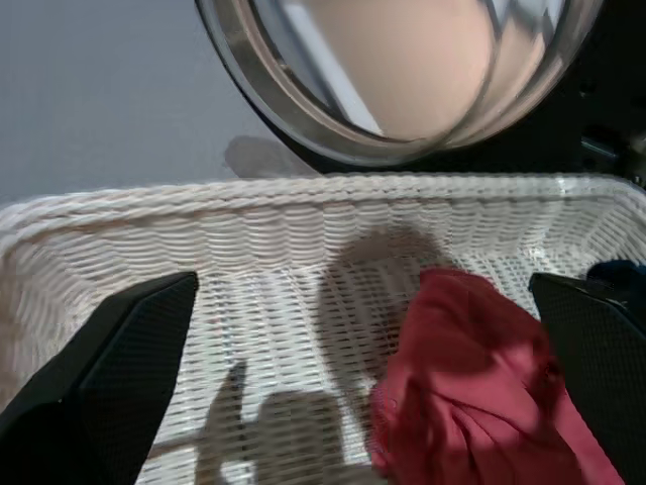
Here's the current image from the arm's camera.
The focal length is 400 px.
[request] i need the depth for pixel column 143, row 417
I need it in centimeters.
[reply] 7.9 centimeters
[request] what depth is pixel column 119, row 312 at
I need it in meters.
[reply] 0.078 meters
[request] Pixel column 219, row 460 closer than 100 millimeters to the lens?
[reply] no
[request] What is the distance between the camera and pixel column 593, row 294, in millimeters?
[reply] 87 millimeters
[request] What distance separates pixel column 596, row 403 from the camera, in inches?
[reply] 3.4 inches
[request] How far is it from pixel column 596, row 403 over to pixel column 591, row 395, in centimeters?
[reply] 0.2 centimeters
